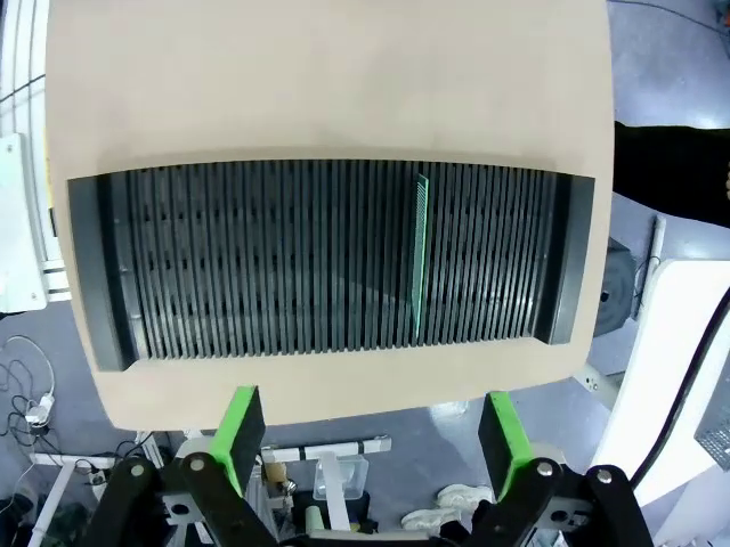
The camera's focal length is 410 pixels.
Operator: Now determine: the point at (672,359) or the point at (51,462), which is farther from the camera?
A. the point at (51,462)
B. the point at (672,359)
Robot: A
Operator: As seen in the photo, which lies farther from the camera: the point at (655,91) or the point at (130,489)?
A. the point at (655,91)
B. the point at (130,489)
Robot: A
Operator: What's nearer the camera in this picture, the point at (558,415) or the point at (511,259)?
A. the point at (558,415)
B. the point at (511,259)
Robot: B
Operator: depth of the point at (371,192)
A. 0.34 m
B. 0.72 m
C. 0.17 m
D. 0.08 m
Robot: A
